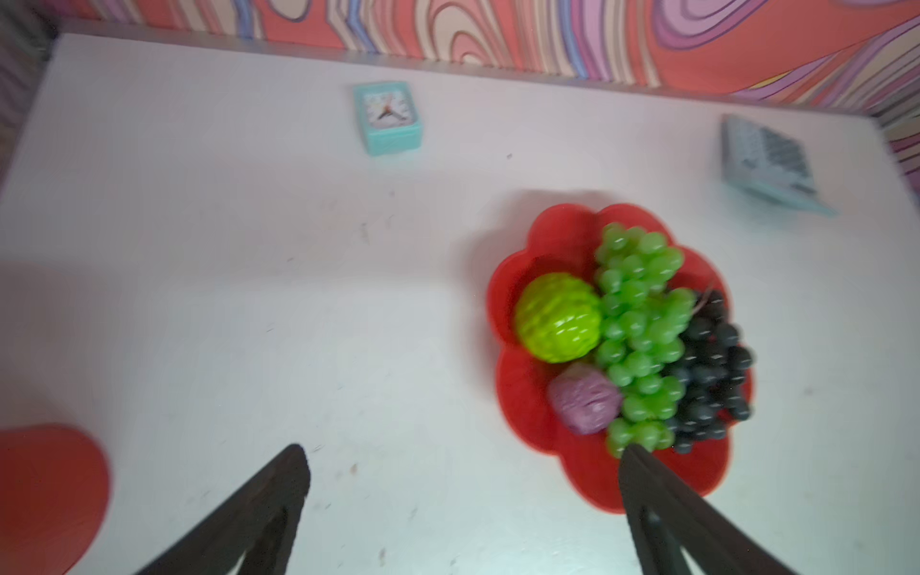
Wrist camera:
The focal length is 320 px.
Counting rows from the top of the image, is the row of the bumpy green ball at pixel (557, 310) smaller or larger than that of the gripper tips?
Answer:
smaller
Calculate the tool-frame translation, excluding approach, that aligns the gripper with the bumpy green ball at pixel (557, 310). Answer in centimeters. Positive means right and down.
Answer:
+8.2, +5.3
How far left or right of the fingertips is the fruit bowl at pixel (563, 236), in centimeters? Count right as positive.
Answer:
+10.5
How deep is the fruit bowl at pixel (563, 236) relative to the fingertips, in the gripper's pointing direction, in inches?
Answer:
9.9
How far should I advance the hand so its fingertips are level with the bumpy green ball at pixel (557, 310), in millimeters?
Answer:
169
